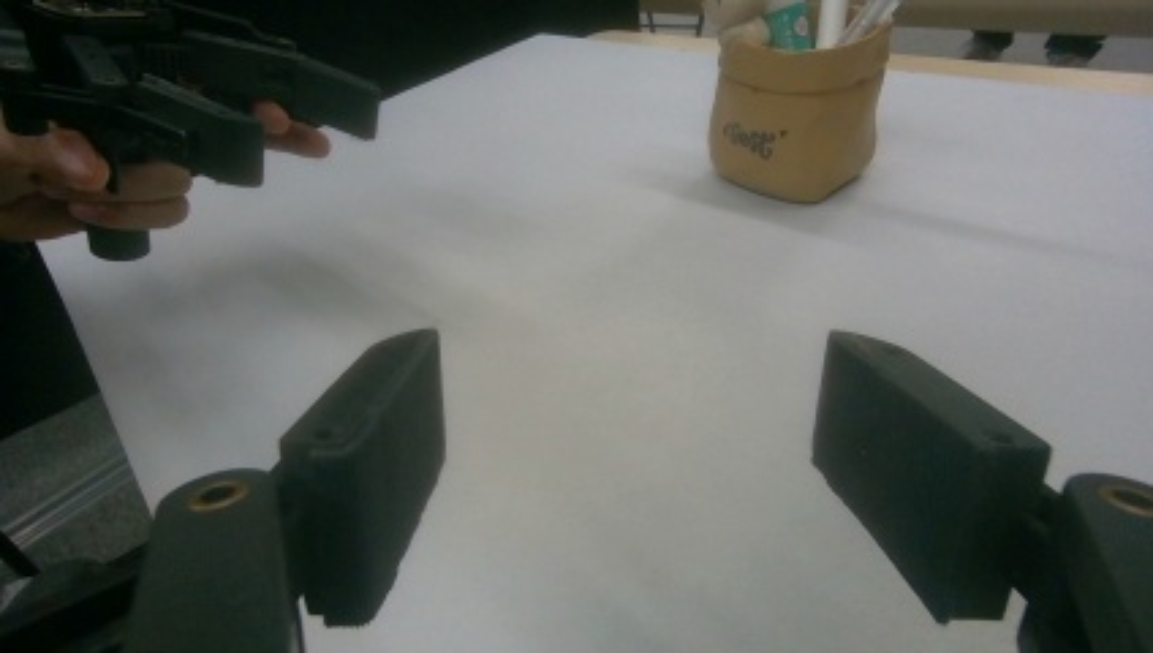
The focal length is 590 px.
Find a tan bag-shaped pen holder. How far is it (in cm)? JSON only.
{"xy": [795, 104], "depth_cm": 27.2}
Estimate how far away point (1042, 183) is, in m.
0.287
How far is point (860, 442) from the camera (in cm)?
8.1
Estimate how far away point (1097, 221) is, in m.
0.258
